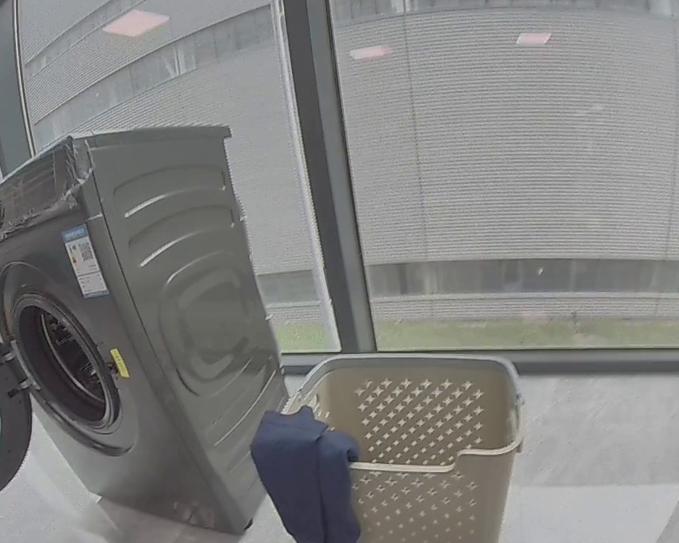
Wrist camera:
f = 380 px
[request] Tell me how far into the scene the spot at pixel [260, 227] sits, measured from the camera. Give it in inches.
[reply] 50.8 inches
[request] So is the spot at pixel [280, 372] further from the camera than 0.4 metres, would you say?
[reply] yes
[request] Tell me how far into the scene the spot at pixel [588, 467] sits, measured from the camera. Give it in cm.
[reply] 68.0 centimetres
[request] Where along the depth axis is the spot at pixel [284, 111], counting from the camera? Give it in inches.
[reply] 45.0 inches
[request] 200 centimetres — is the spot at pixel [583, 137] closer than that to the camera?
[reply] yes
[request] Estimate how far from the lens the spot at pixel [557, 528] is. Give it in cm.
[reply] 55.3 centimetres
